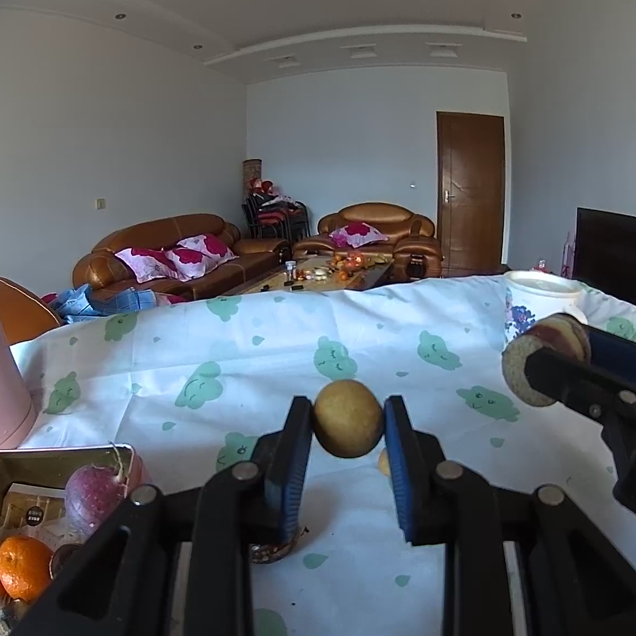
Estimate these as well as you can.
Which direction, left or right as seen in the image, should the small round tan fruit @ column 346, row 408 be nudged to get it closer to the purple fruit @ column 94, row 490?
left
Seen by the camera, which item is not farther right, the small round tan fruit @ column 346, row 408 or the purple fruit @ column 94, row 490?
the purple fruit
